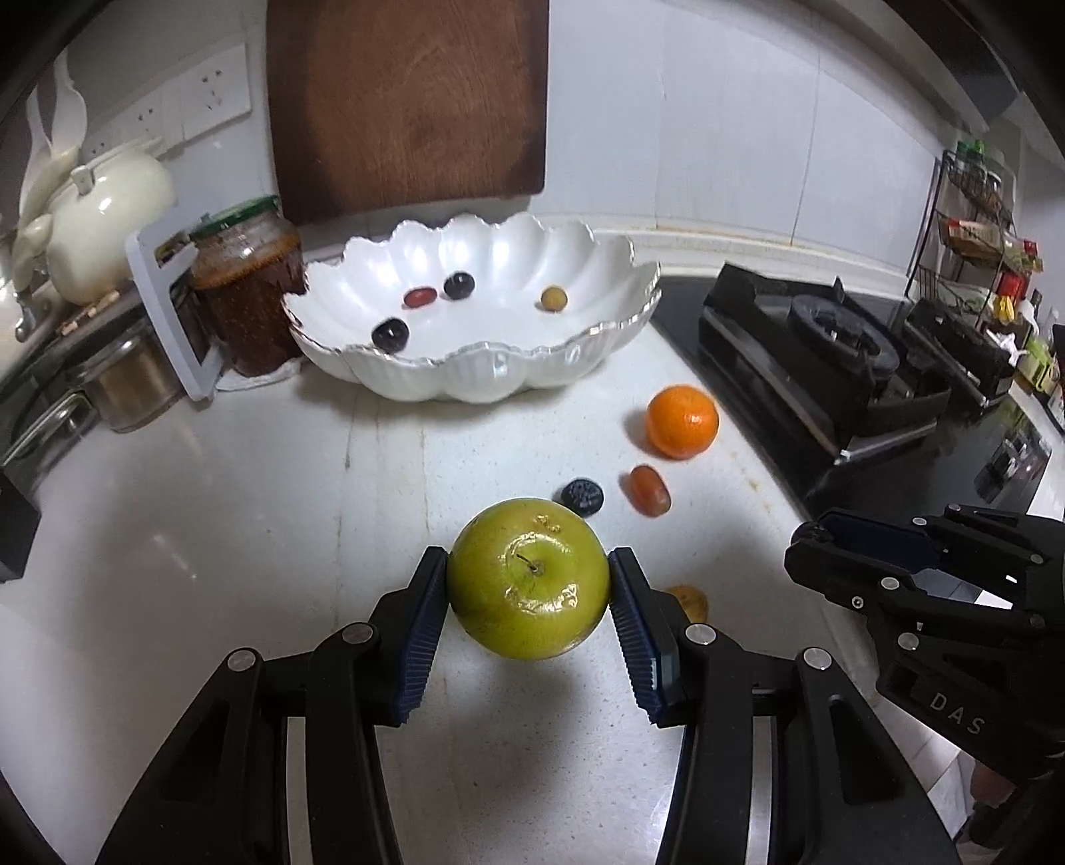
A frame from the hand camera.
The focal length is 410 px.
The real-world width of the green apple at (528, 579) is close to 4.4 cm.
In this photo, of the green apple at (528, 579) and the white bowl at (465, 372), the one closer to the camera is the green apple.
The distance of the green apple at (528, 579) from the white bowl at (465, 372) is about 12.9 cm.
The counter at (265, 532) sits 19.8 cm from the camera.
